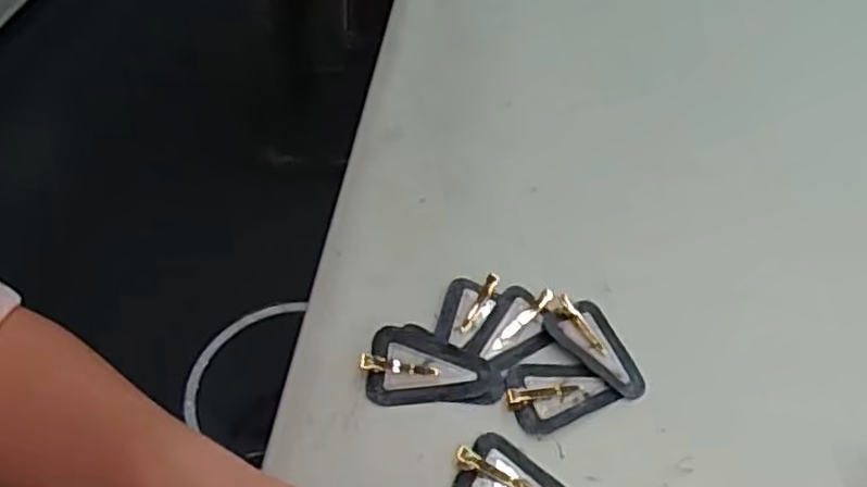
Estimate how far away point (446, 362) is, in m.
0.392
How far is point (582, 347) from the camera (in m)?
0.406
